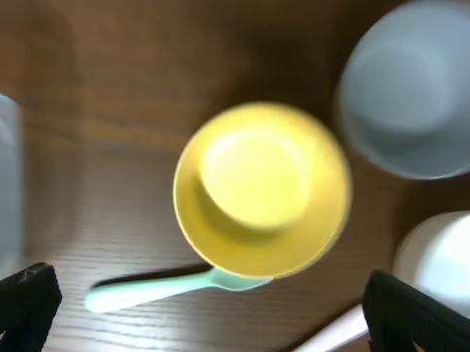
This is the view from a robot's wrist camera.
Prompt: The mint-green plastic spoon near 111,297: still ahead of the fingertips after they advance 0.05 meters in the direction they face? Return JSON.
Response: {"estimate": true}

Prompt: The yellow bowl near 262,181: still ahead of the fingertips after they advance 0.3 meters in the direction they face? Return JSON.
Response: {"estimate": false}

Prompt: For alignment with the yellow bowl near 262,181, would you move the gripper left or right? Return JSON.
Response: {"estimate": "right"}

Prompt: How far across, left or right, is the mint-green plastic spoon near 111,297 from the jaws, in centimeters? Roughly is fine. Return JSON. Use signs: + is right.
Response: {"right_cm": -8}

